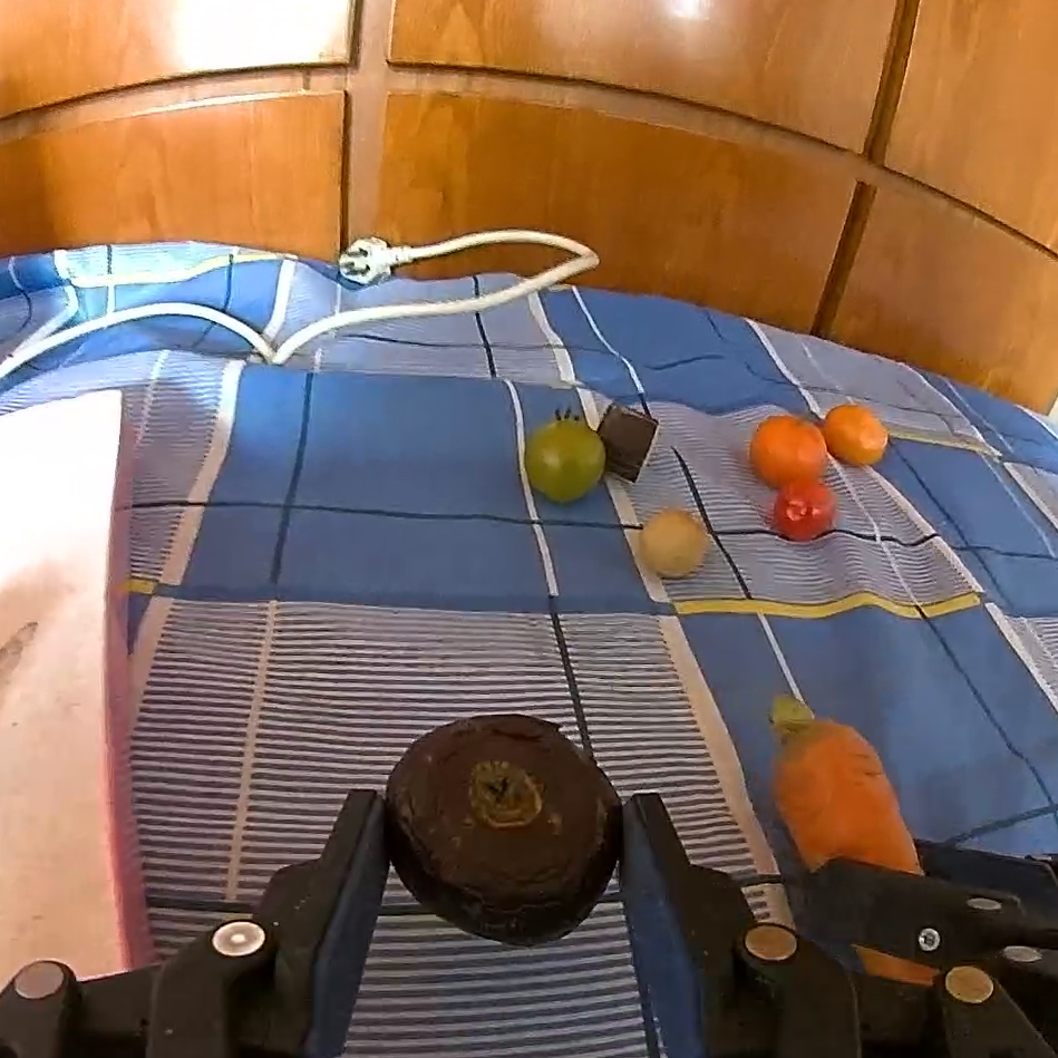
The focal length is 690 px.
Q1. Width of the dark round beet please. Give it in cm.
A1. 4.2 cm.

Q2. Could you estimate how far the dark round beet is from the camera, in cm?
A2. 11.1 cm.

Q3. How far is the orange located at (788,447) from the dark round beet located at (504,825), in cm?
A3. 25.6 cm.

